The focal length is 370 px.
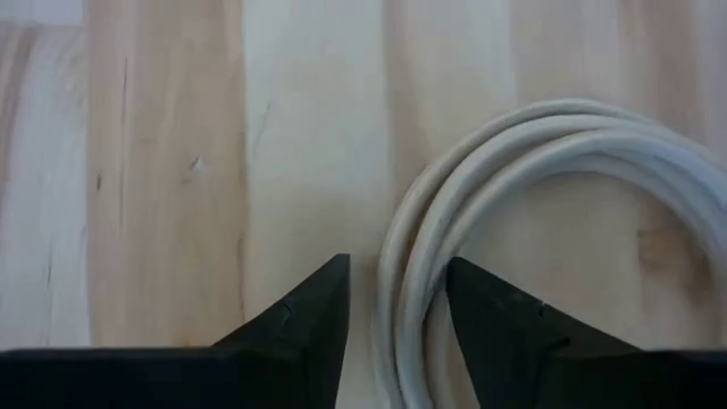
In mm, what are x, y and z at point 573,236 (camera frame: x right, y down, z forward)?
(71, 10, 126)

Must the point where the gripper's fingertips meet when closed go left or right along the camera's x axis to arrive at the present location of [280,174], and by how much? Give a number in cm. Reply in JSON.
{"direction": "left", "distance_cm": 3.8}

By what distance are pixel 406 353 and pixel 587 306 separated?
0.067 meters

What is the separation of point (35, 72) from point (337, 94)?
3.66 inches

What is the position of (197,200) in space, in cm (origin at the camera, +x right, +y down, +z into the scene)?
(-5.4, -0.3, 11.7)

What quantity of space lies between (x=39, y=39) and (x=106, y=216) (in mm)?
59

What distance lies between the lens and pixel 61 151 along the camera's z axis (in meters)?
0.112

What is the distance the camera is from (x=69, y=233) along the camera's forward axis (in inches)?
4.35

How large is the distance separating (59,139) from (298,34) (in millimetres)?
81

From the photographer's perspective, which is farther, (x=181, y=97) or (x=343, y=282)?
(x=181, y=97)

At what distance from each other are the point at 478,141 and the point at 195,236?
9.6 cm

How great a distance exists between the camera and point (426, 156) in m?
0.124

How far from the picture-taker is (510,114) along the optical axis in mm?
123

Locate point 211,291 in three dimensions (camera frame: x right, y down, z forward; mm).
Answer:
(-49, 26, 115)

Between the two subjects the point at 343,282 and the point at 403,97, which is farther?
the point at 403,97

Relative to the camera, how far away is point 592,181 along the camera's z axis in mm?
128

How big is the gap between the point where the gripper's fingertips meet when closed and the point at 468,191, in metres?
0.033

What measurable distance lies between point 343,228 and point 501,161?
0.182 feet

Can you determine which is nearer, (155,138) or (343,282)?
(343,282)

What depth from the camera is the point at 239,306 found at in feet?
0.379

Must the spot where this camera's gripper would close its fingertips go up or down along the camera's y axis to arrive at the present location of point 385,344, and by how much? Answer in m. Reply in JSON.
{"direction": "down", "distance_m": 0.022}

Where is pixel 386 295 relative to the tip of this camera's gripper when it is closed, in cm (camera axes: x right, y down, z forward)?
(-0.4, 0.8, 0.3)

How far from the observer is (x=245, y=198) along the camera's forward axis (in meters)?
0.118

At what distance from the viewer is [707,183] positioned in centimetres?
12.1

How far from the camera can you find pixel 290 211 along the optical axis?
119mm
